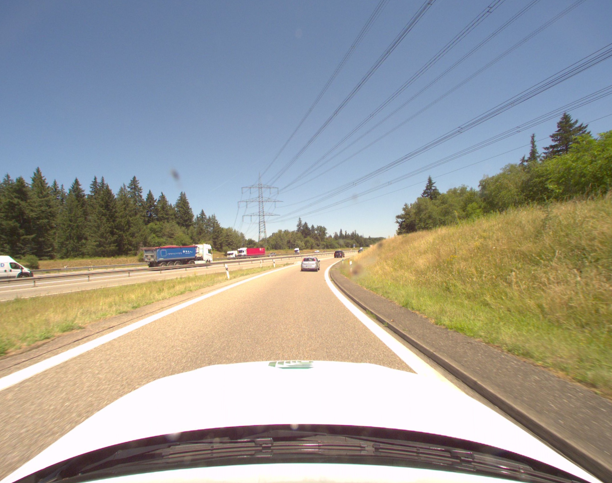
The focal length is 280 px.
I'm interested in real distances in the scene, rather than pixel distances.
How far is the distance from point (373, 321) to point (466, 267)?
513cm

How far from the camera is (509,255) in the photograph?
1001 cm

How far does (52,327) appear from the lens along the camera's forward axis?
5568mm

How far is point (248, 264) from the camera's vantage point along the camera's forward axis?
150ft

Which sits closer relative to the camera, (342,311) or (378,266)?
(342,311)

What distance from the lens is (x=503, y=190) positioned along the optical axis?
55209mm

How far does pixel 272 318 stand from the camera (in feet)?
22.8

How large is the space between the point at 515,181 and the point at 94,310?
63.8 m

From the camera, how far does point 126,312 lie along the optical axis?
7.40m

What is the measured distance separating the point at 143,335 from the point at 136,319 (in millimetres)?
1561

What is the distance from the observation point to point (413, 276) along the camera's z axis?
12983 millimetres

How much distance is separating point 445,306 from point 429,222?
68556 mm

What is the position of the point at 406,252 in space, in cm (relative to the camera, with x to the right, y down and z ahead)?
(721, 81, 2085)

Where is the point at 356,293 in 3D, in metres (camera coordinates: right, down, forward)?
(1.96, 2.10, 11.25)

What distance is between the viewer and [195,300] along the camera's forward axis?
9489mm

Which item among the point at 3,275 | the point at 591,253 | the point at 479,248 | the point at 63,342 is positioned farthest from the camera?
the point at 3,275

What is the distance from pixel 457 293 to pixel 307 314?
4.46 metres

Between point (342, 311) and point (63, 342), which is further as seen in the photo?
point (342, 311)

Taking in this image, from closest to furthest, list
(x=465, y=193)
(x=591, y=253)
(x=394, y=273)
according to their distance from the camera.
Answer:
(x=591, y=253) → (x=394, y=273) → (x=465, y=193)

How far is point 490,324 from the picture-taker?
5411mm

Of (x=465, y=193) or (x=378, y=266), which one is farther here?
(x=465, y=193)

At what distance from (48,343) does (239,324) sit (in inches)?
141

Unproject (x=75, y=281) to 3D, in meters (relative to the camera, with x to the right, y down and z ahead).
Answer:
(-23.85, 4.02, 26.69)
